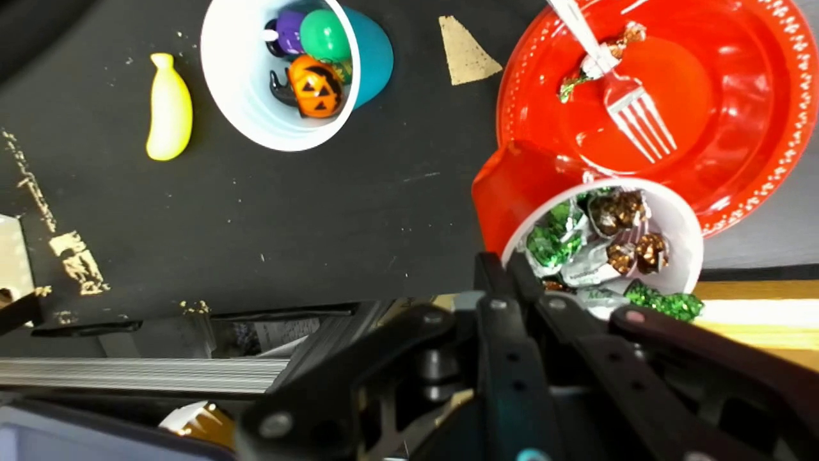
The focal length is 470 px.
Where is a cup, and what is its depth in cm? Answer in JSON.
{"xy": [240, 63], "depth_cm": 29.4}
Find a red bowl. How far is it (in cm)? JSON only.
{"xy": [723, 63], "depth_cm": 29.5}
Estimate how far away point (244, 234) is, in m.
0.47
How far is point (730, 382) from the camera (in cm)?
10.0
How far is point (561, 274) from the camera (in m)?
0.19
